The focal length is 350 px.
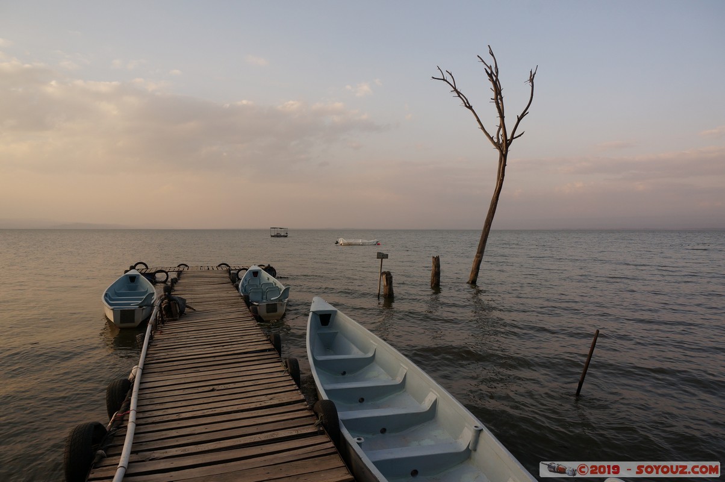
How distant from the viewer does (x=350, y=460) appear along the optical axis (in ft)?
16.5

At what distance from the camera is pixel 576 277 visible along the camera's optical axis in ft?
93.5

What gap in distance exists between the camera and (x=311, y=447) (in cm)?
507

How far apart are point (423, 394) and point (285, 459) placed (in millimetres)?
2948

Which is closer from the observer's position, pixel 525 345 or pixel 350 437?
pixel 350 437

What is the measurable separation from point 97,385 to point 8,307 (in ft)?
45.5

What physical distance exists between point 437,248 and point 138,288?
59.0 meters

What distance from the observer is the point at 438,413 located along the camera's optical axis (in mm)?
6109

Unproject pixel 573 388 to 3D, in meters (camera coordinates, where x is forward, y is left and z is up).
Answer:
(9.23, -5.60, -3.92)

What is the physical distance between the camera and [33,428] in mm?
7402

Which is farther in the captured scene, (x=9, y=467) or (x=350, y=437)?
(x=9, y=467)

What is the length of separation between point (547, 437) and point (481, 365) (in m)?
3.72

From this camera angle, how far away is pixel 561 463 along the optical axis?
251 inches

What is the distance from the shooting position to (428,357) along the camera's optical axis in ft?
37.9

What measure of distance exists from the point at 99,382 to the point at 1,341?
679 cm

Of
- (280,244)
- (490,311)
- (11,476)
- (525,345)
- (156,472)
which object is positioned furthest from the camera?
(280,244)

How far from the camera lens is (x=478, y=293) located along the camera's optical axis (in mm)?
21609

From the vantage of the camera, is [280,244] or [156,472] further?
[280,244]

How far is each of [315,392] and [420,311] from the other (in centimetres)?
958

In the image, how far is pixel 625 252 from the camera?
181 feet

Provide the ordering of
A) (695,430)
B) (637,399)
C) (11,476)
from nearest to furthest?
1. (11,476)
2. (695,430)
3. (637,399)

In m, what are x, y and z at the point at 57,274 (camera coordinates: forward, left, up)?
(30.16, 26.43, -2.90)

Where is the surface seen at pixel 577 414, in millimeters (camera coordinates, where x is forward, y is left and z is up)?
(7988, -4928, -3988)
